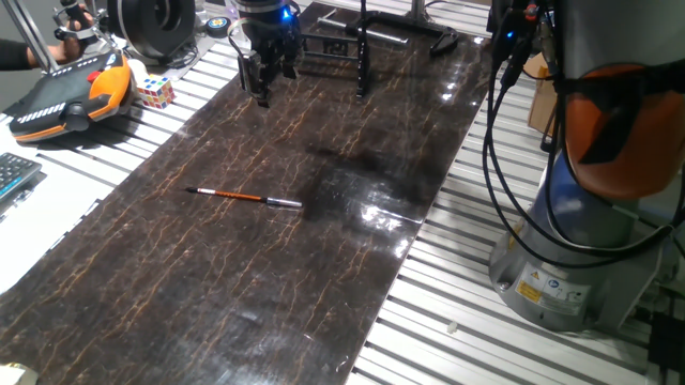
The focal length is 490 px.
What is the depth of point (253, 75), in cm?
73.1
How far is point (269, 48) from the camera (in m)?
0.75
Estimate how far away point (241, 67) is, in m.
0.73
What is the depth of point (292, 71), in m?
0.85
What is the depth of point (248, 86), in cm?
75.1
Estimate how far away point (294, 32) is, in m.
0.81
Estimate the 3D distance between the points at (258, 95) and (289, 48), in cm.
9.2
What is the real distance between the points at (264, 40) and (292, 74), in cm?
13.5
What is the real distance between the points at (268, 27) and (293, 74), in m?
0.15
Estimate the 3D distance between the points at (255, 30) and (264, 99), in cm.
11.6
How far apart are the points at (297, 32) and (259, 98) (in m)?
0.13
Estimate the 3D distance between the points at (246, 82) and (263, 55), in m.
0.05
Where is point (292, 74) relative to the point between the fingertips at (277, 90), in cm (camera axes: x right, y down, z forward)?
2.3, -3.2, 2.0
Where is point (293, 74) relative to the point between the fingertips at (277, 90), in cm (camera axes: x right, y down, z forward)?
2.5, -3.2, 1.9
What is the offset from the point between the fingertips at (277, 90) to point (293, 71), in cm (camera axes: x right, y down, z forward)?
2.6, -3.6, 1.3
